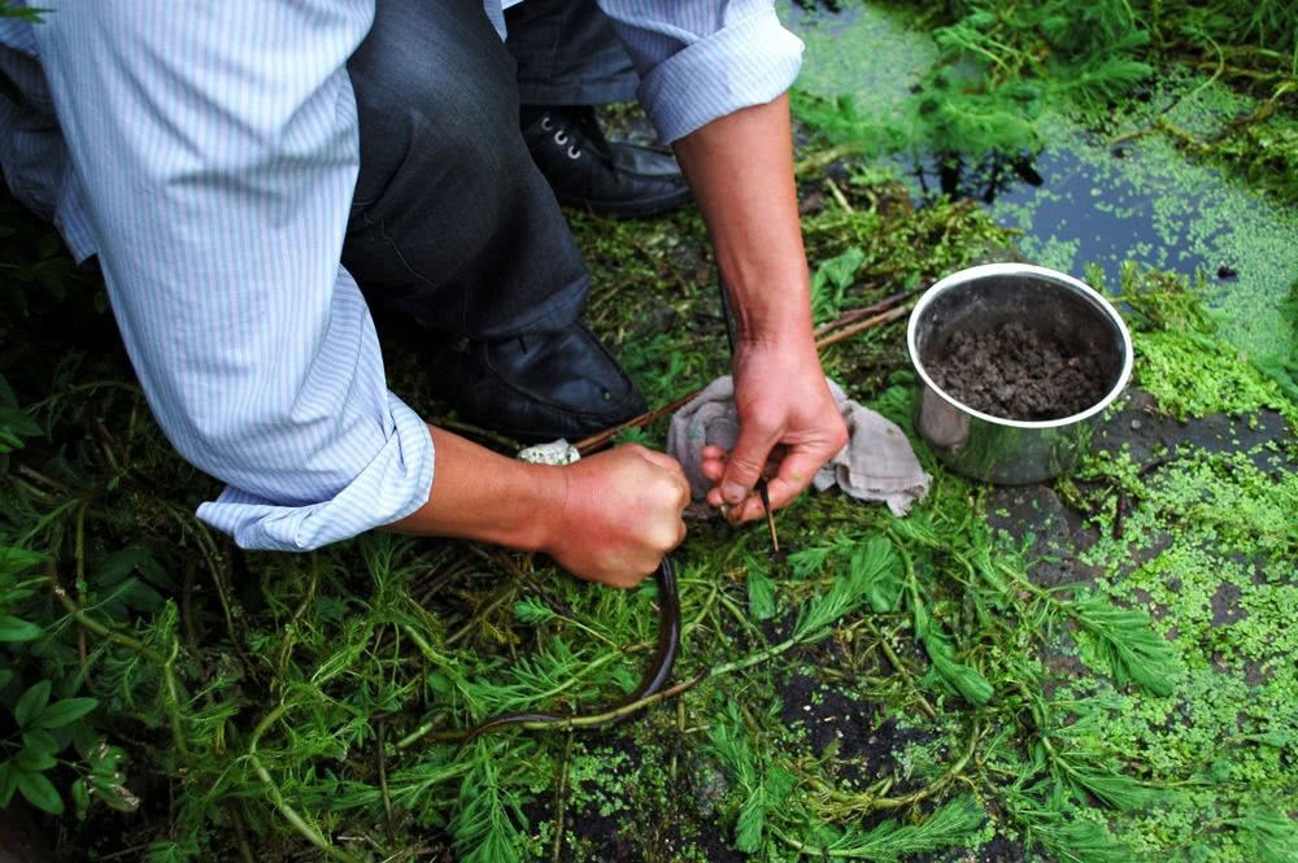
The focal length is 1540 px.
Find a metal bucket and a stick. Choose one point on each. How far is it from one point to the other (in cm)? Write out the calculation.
Metal bucket: at (1041, 313), depth ≈ 116.0 cm
Stick: at (687, 397), depth ≈ 118.0 cm
Gap in the image plane ≈ 27.4 cm
Depth gap = 118.0 - 116.0 = 2.0 cm
Straight-line distance = √(gap in the image plane² + depth gap²) = √(27.4² + 2.0²) = 27.5 cm
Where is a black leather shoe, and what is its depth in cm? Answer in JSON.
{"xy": [538, 386], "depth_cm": 116.6}
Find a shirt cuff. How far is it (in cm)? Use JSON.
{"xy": [342, 510], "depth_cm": 87.8}
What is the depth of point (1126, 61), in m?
1.383
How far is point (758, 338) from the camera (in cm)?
106.6
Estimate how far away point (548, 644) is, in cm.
109.8
